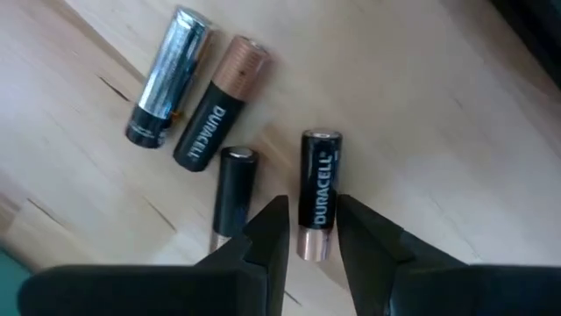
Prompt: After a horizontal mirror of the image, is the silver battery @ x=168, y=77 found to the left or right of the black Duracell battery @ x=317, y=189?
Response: right

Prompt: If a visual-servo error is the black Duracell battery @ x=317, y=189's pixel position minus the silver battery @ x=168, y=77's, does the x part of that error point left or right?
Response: right

